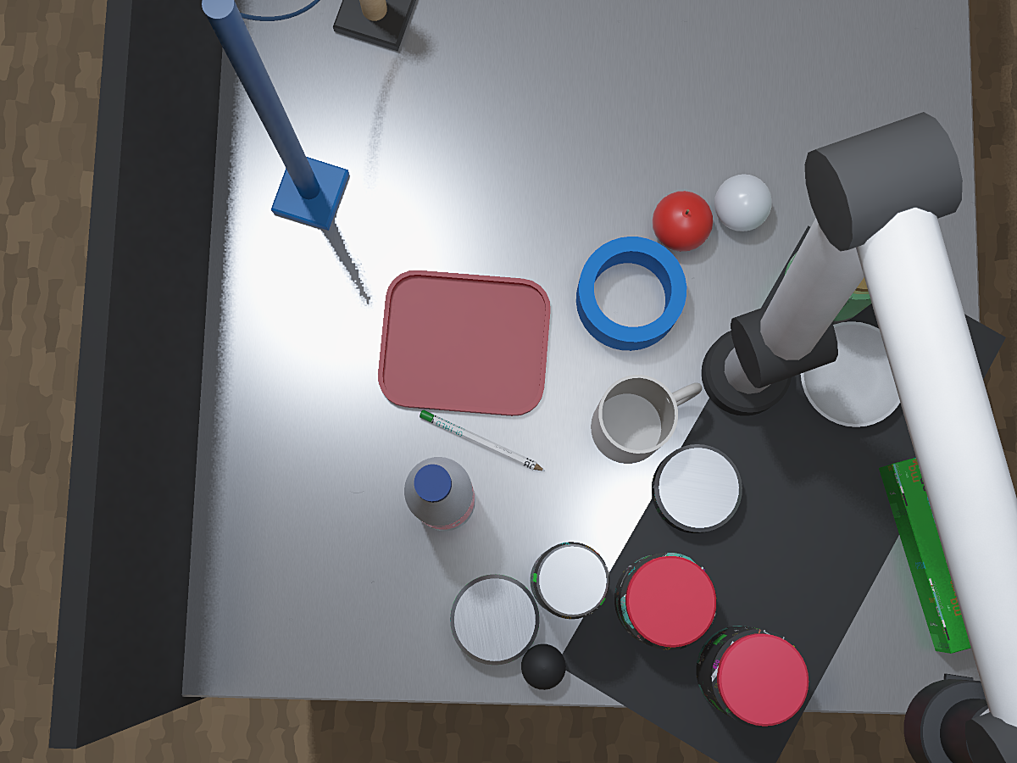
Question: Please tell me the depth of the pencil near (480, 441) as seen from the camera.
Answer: 1.26 meters.

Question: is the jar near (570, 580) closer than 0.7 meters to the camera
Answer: No.

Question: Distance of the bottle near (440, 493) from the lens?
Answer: 1.02 meters.

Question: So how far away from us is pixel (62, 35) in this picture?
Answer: 2.29 meters.

